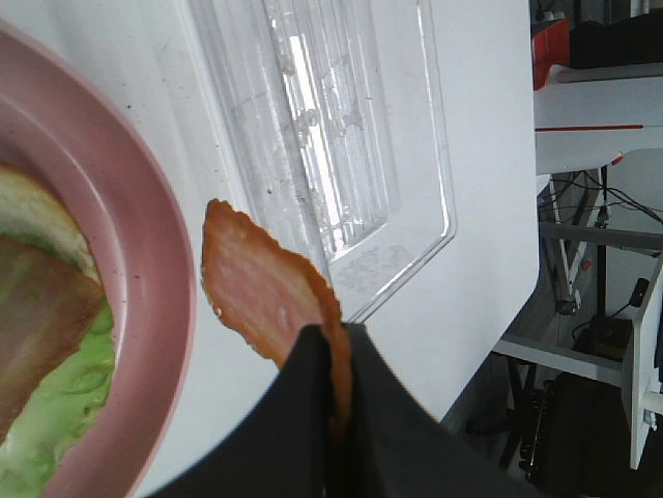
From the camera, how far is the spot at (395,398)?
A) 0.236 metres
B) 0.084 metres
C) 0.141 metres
B

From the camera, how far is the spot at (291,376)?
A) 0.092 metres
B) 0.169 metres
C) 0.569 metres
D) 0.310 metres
A

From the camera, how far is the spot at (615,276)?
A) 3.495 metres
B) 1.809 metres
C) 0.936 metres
A

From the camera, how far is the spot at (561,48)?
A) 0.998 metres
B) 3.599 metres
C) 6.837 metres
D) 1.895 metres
D

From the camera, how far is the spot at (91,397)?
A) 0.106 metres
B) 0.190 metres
B

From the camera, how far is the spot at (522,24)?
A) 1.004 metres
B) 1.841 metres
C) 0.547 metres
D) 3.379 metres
C

